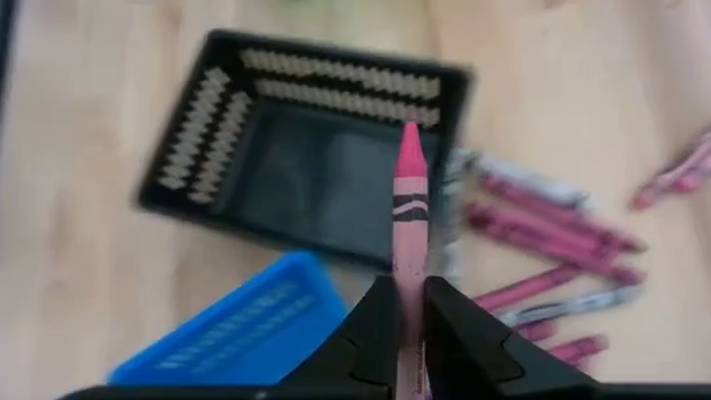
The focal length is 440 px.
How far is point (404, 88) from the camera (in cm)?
23.7
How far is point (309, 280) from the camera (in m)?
0.202
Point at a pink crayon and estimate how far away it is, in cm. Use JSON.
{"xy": [488, 221], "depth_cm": 23.9}
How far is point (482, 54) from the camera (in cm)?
27.6
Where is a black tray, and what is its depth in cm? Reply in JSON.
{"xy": [272, 167], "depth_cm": 27.6}
